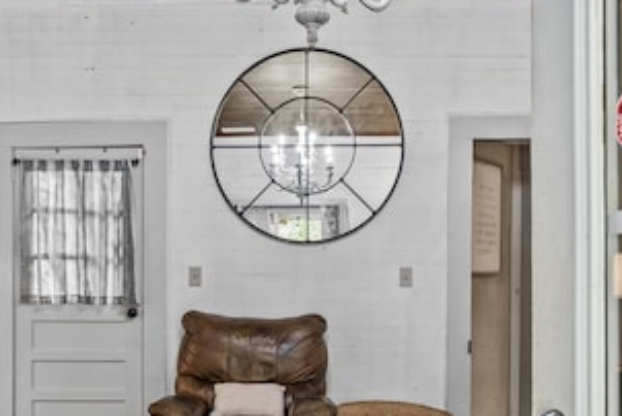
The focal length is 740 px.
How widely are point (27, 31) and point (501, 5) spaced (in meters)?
2.99

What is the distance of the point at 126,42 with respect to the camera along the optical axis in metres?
4.85

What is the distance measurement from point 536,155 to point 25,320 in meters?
4.34

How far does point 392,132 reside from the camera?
4.72 metres

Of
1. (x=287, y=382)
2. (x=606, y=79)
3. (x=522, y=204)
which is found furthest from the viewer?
(x=522, y=204)

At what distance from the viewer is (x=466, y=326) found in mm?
4622

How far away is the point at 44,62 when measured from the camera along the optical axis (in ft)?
15.9

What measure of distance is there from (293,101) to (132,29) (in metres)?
1.12

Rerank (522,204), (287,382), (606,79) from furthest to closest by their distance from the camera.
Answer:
1. (522,204)
2. (287,382)
3. (606,79)

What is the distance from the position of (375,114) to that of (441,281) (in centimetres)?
112

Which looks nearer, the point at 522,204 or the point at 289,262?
the point at 289,262

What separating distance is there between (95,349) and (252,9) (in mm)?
2352

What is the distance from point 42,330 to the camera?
184 inches

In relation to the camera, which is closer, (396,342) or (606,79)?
(606,79)

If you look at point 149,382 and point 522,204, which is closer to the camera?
point 149,382

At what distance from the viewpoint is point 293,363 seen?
418 cm

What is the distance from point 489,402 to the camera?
533cm

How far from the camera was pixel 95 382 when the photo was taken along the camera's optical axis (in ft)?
15.2

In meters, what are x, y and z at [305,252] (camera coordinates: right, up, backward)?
(-0.03, -0.29, -4.67)

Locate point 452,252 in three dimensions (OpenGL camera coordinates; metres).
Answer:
(0.89, -0.29, -4.68)

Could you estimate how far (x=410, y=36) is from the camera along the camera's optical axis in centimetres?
480

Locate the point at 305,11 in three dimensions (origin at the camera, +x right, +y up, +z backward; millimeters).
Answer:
(-19, 745, -2955)

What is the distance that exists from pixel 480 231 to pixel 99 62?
2838 millimetres
